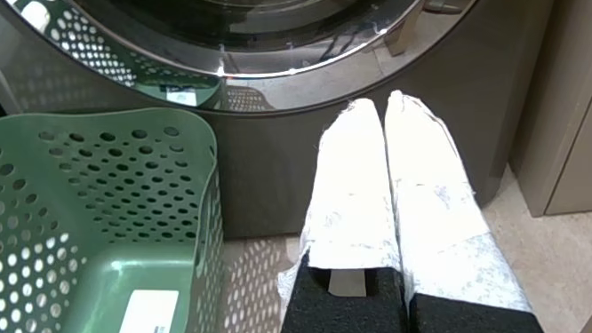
Question: Depth ordering question: the surface at 369,24 in front of the surface at 24,98 relative to the camera? True or false?
Answer: True

Question: Estimate the distance between the camera and the surface at 118,133.
Answer: 69.7 cm

Question: The surface at 580,100 and the surface at 247,237: which of them is farther from the lens?
Answer: The surface at 247,237

Question: I want to know how far the surface at 143,130 is from the camera.
Answer: 69.2 cm

